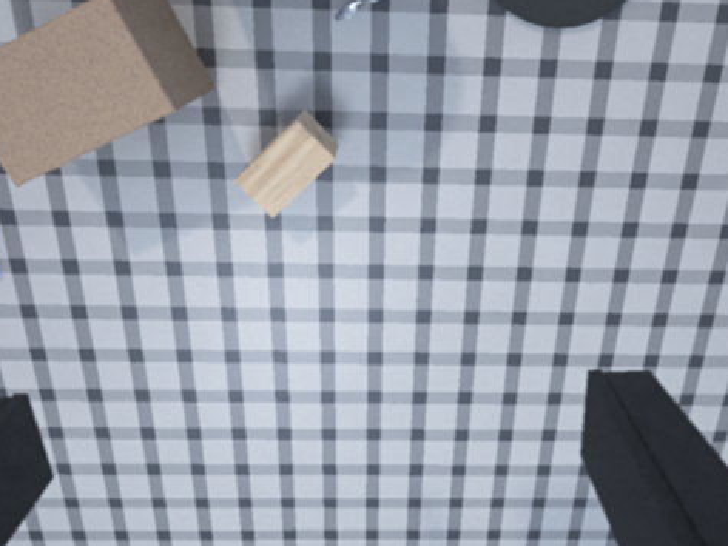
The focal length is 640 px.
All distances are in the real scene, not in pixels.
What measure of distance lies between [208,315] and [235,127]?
0.114 meters

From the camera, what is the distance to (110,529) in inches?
17.86

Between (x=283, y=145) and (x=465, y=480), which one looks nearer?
(x=283, y=145)

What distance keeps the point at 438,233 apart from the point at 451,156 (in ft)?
0.146

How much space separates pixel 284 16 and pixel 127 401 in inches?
9.92

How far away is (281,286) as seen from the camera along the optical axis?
1.234 ft

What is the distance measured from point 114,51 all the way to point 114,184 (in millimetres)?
110

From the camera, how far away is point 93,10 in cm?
25.3

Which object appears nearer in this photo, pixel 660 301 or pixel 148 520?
pixel 660 301

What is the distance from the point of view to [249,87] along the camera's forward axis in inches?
13.06

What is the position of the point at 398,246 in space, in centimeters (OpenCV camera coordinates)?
(2.0, -1.5, 36.4)

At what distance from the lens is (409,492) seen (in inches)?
17.17

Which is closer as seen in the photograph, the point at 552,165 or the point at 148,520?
the point at 552,165

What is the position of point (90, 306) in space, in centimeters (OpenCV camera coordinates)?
(-15.9, 1.9, 38.4)

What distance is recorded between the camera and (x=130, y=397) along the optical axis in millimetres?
409

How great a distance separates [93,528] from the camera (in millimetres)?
453

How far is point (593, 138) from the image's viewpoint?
336 mm
